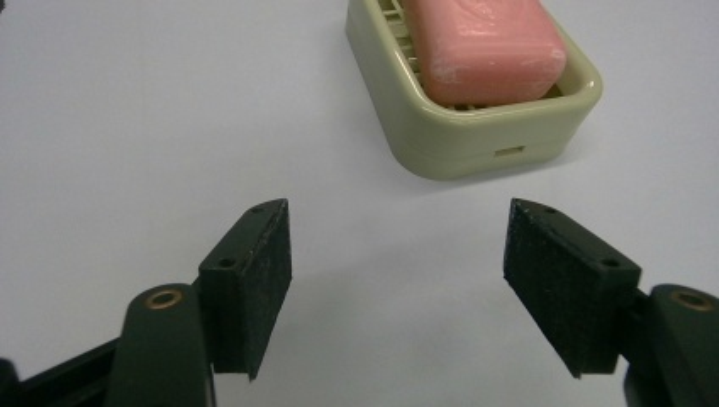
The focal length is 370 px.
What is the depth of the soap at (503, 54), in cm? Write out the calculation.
True size ~ 5.7 cm
Opposite edges: (414, 54), (565, 54)
Size in pixels = 565 - 414 = 151 px
Distance from the camera = focal length * true size / size in pixels = 370 * 5.7 / 151 = 14.0 cm
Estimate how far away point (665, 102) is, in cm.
19.4
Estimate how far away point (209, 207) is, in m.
0.14
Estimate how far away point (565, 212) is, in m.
0.15
